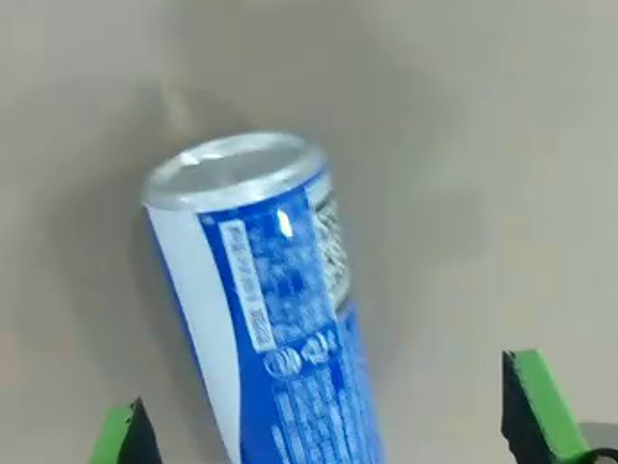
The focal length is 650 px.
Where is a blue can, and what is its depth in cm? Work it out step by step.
Position in the image: (269, 357)
Endpoints: (199, 367), (358, 316)
Apparent size = √((358 − 199)² + (367 − 316)²) = 167 px
Physical size ≈ 4.9 cm
Distance = focal length × physical size ÷ apparent size = 650 × 4.9 ÷ 167 = 19.1 cm
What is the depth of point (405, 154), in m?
0.22
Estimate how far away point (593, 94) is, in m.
0.23
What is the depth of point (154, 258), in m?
0.21
